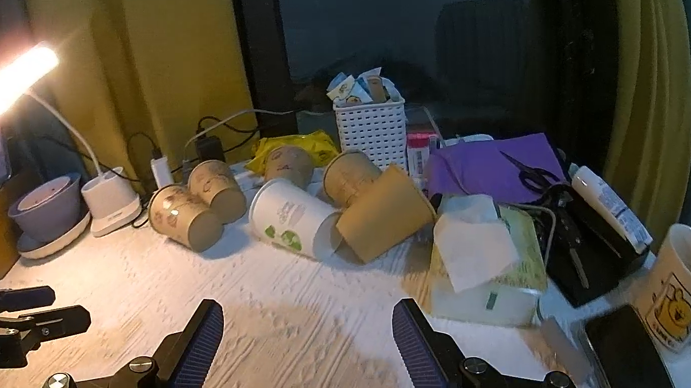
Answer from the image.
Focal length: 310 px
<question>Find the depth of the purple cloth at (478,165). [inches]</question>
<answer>That's 14 inches.</answer>
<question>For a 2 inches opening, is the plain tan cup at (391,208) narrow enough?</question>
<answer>No.</answer>
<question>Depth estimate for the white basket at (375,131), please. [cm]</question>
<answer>It's roughly 41 centimetres from the lens.</answer>
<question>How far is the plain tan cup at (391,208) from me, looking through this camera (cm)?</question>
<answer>About 26 centimetres from the camera.</answer>
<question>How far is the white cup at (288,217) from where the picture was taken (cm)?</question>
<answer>About 30 centimetres.</answer>
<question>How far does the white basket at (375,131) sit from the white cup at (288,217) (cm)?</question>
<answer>Looks like 20 centimetres.</answer>
